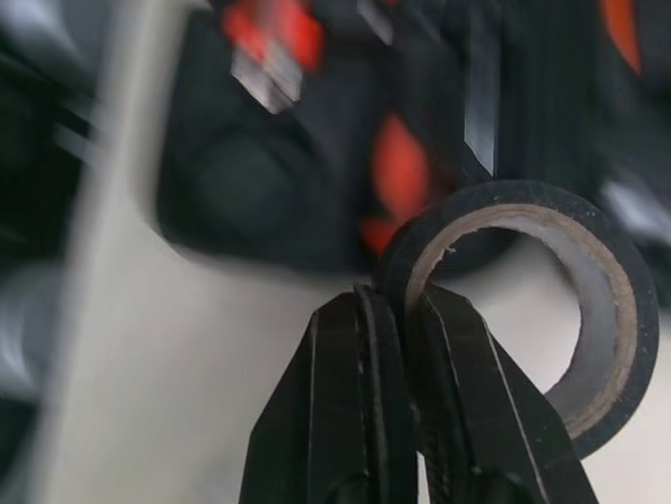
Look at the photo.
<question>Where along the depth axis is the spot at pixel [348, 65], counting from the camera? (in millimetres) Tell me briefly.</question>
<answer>It's about 185 mm away.</answer>
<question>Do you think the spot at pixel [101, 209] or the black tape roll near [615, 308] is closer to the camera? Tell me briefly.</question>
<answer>The black tape roll near [615, 308] is closest.</answer>
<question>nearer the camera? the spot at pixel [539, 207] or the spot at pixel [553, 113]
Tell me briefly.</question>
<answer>Closer: the spot at pixel [539, 207]</answer>
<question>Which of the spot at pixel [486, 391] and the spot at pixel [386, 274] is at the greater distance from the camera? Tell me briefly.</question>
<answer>Looks like the spot at pixel [386, 274].</answer>
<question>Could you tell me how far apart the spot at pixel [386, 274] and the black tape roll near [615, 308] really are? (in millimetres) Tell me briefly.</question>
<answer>About 41 mm.</answer>
